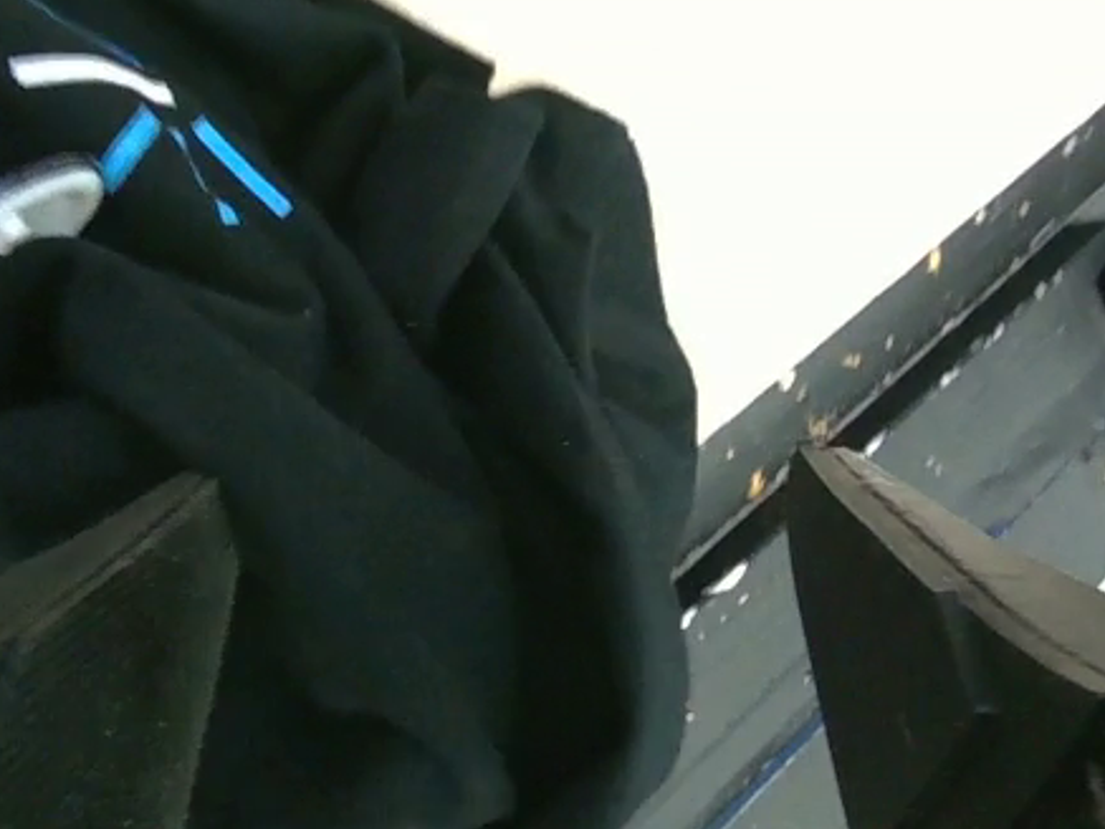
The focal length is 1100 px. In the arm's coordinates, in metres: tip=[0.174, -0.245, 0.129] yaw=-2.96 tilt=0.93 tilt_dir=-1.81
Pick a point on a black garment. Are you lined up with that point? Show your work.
Black garment: pixel (448, 334)
Where the gripper would land if it went straight down: (396, 432)
Error right in the picture: about 0.017 m
Error up in the picture: about 0.016 m
Picture right, in the arm's axes = (cos(yaw), sin(yaw)) = (cos(-2.96), sin(-2.96)) = (-0.984, -0.181)
Picture up, in the arm's axes = (-sin(yaw), cos(yaw)) = (0.181, -0.984)
Move = error right * picture right + error up * picture up = 0.017 * (-0.984, -0.181) + 0.016 * (0.181, -0.984) = (-0.014, -0.019) m
New position = tip + move = (0.174, -0.245) + (-0.014, -0.019) = (0.160, -0.264) m
Length of the move = sqrt((-0.014)^2 + (-0.019)^2) = 0.024 m
Lined up (within 0.02 m)? 0.024 >= 0.02, so no
